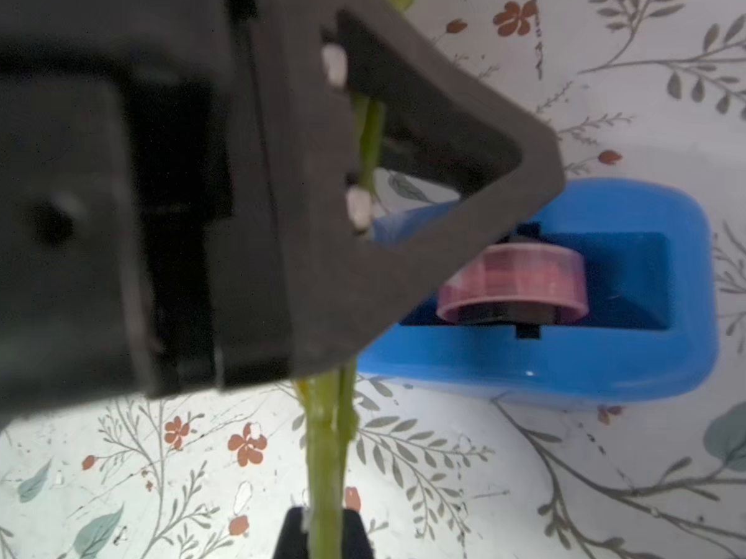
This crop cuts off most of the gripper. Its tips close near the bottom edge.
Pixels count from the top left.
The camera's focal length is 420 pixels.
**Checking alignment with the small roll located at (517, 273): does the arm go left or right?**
Right.

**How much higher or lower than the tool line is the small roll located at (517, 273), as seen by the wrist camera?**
48 millimetres up.

